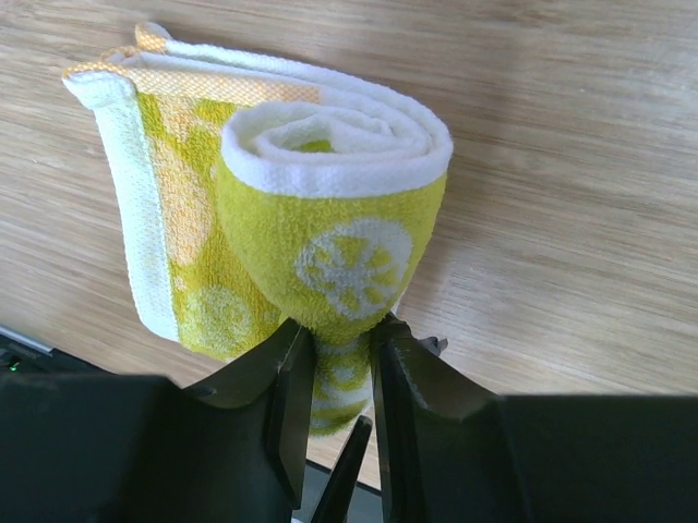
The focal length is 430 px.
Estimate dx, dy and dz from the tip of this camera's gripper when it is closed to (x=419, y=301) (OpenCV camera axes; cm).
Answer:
(2.8, -0.3, 0.8)

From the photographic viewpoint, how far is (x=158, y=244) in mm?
164

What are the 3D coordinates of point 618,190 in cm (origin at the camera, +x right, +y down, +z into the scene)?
(6.8, -1.8, 10.7)

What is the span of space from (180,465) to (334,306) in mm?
71

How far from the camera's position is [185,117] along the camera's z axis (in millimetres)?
129

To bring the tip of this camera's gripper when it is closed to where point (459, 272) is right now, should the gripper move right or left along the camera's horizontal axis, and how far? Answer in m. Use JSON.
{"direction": "right", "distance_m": 0.039}

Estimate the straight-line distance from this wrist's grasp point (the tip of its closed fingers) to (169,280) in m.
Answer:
0.075

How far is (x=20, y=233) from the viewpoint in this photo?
247 millimetres

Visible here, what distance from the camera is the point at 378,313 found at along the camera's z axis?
0.117 m

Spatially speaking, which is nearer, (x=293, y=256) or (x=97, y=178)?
(x=293, y=256)

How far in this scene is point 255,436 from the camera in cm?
5.8

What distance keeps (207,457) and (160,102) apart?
0.114 m

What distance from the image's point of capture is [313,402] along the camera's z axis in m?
0.138

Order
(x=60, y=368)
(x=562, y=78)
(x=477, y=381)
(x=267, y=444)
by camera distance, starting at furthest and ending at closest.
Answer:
(x=60, y=368)
(x=477, y=381)
(x=562, y=78)
(x=267, y=444)

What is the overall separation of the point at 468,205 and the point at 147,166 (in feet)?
0.347

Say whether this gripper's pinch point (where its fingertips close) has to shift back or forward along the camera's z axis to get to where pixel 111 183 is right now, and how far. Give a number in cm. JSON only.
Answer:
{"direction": "forward", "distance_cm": 3.5}

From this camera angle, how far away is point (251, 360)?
0.305ft

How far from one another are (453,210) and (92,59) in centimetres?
13.3

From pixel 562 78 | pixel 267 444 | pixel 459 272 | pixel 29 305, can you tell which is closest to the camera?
pixel 267 444

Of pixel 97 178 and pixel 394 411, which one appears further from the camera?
pixel 97 178

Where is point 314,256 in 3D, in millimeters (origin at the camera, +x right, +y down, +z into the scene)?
(-9, -1, 101)

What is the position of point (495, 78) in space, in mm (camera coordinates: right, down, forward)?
(35, -44, 102)

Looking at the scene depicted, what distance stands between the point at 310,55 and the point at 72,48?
9.2cm

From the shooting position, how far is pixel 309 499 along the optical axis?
311 mm

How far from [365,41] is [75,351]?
0.340 meters

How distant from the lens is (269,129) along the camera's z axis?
0.344ft
